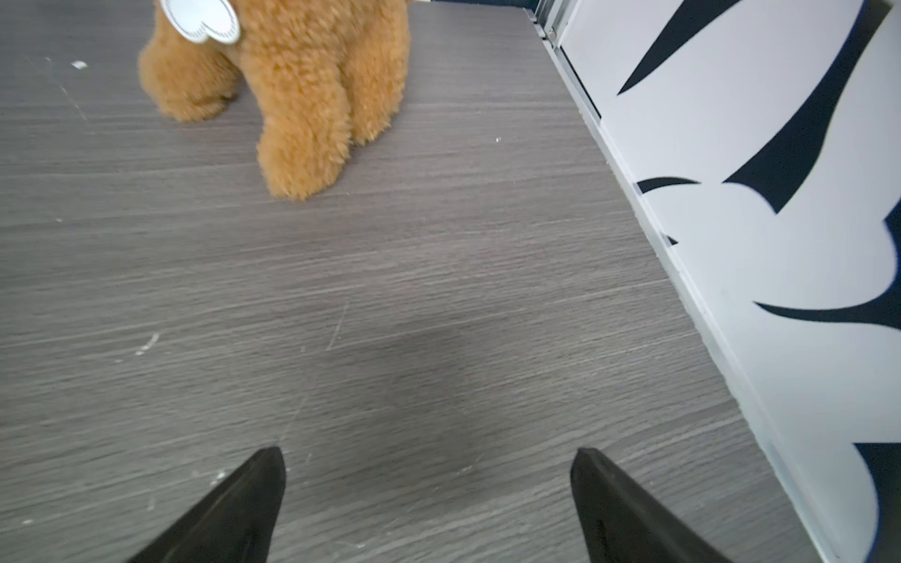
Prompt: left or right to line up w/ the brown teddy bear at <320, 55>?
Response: left

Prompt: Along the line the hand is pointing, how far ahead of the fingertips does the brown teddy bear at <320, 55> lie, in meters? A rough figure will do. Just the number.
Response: 0.14

